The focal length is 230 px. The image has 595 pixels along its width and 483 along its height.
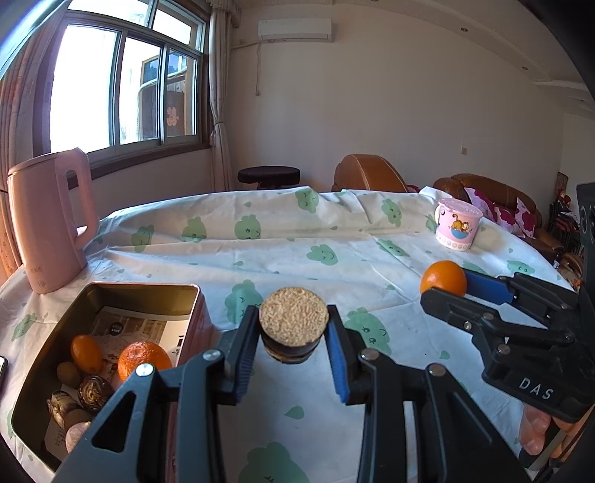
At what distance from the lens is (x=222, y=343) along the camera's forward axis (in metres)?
0.088

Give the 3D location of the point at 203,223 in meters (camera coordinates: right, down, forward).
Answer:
(-0.148, -0.052, 0.361)

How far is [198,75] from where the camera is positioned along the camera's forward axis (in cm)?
155.9

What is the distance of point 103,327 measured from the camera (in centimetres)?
17.5

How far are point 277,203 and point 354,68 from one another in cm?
242.4

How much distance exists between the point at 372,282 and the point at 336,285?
0.162 ft

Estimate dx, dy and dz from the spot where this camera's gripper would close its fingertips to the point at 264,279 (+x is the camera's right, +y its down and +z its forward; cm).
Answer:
(-3.2, -0.4, 14.0)

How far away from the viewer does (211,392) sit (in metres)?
0.060

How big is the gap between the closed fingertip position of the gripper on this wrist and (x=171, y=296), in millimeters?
131

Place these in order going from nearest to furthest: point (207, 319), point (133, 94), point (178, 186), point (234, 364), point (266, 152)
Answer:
point (234, 364) < point (207, 319) < point (133, 94) < point (178, 186) < point (266, 152)

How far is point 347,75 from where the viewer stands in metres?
1.801

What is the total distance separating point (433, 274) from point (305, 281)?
168 mm

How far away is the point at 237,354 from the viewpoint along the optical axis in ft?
0.256

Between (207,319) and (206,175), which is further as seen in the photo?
(206,175)

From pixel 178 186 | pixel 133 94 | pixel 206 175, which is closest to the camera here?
pixel 133 94

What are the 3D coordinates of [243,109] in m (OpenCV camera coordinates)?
(-0.522, -1.599, 2.090)

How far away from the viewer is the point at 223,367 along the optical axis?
2.91 inches

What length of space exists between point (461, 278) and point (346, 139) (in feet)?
7.998

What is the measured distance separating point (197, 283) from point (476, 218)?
19.10 inches

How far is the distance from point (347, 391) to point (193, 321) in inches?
5.20

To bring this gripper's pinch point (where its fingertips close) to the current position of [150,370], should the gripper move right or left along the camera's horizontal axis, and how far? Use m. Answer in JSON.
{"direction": "left", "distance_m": 0.051}

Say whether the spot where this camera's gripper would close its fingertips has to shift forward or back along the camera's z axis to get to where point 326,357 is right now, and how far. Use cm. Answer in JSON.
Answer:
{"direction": "forward", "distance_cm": 4.9}

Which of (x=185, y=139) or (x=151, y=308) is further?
(x=185, y=139)

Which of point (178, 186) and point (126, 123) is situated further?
point (178, 186)

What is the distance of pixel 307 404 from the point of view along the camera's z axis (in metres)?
0.140

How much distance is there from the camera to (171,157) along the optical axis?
148.2 cm

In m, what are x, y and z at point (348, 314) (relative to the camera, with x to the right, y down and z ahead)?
(0.060, 0.062, 0.228)
